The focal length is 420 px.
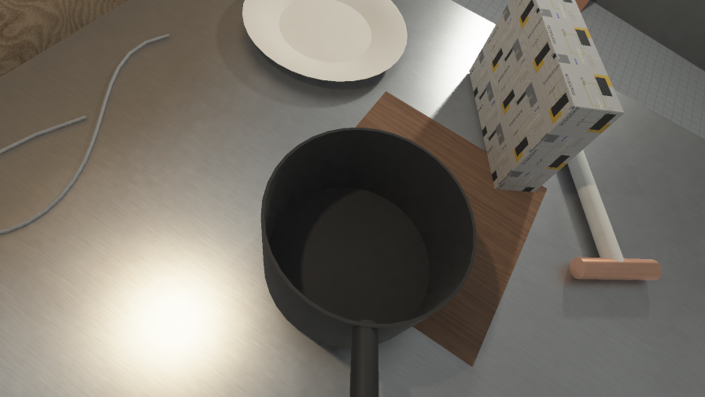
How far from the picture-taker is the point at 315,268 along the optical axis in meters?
0.463

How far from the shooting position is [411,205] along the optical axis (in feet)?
1.636

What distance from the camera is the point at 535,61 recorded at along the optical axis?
49.5 cm

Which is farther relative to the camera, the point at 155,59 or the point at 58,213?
the point at 155,59

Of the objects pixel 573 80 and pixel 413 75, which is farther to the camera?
pixel 413 75

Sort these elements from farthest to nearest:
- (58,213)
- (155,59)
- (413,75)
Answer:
(413,75) → (155,59) → (58,213)

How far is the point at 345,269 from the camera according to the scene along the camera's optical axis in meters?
0.468

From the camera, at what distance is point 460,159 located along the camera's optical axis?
58.2cm

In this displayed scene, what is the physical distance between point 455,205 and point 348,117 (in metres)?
0.225

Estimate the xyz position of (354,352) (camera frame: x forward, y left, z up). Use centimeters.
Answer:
(32.2, -0.2, -11.8)

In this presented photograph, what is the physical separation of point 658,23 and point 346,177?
2.487 meters

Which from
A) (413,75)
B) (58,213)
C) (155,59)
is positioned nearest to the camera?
(58,213)

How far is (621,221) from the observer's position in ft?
1.921

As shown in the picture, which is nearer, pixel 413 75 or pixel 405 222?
pixel 405 222

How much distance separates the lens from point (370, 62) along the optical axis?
0.626 metres

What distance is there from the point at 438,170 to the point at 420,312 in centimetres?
14.9

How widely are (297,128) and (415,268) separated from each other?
238 millimetres

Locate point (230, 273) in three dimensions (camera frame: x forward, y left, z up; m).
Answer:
(0.447, 0.130, -0.080)

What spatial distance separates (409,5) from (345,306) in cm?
54.5

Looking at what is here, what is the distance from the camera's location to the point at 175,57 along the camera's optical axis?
57.5cm

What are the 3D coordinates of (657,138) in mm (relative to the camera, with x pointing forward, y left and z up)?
(685, -500, 99)

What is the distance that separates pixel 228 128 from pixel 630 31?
2502 mm

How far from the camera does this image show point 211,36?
0.606 m
